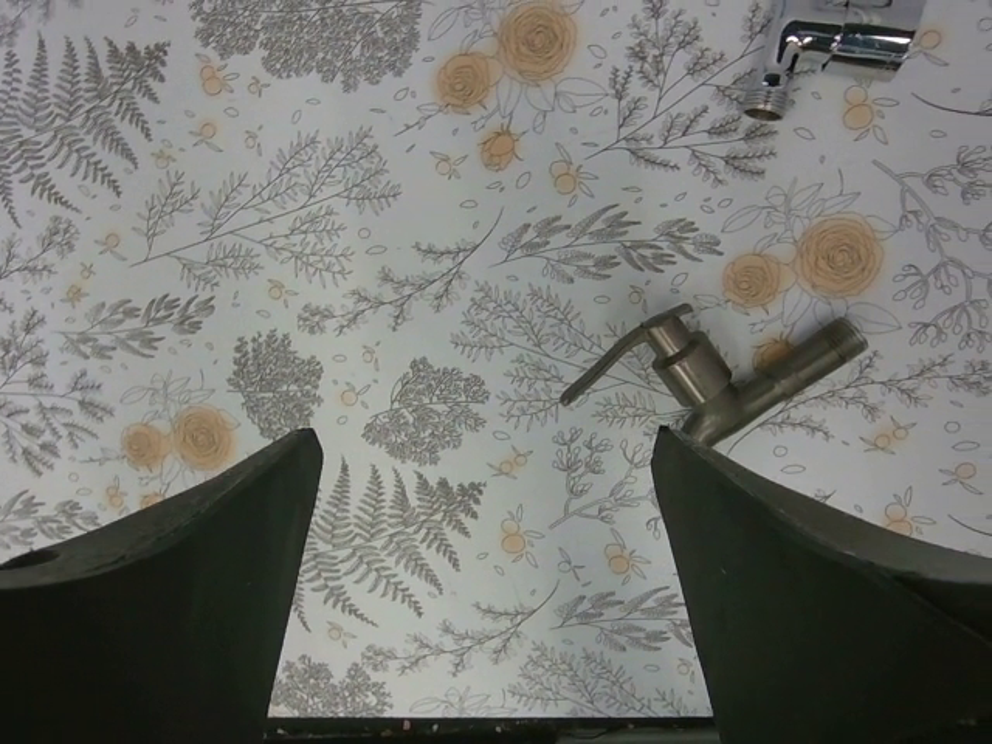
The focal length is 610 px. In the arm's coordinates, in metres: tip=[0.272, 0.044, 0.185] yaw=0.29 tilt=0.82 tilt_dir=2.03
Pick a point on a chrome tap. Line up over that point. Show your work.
Chrome tap: at (830, 44)
Where the gripper would land: (545, 380)
Error right in the picture ≈ 0.127 m
Error up in the picture ≈ 0.150 m
Picture right, in the arm's axes = (cos(yaw), sin(yaw)) = (cos(0.29), sin(0.29)) = (0.958, 0.286)
Picture up, in the arm's axes = (-sin(yaw), cos(yaw)) = (-0.286, 0.958)
Move = error right · picture right + error up · picture up = 0.127 · (0.958, 0.286) + 0.150 · (-0.286, 0.958) = (0.079, 0.180) m
New position = tip + move = (0.272, 0.044) + (0.079, 0.180) = (0.351, 0.224) m
Distance to move = √(0.079² + 0.180²) = 0.197 m
Lined up before the move (within 0.02 m)? 0.197 ≥ 0.02, so no
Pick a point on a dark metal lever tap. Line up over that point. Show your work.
Dark metal lever tap: at (713, 380)
Where the gripper would land: (545, 380)
Error right in the picture ≈ 0.080 m
Error up in the picture ≈ 0.003 m
Picture right, in the arm's axes = (cos(yaw), sin(yaw)) = (cos(0.29), sin(0.29)) = (0.958, 0.286)
Picture up, in the arm's axes = (-sin(yaw), cos(yaw)) = (-0.286, 0.958)
Move = error right · picture right + error up · picture up = 0.080 · (0.958, 0.286) + 0.003 · (-0.286, 0.958) = (0.076, 0.026) m
New position = tip + move = (0.272, 0.044) + (0.076, 0.026) = (0.348, 0.070) m
Distance to move = √(0.076² + 0.026²) = 0.080 m
Lined up before the move (within 0.02 m)? 0.080 ≥ 0.02, so no
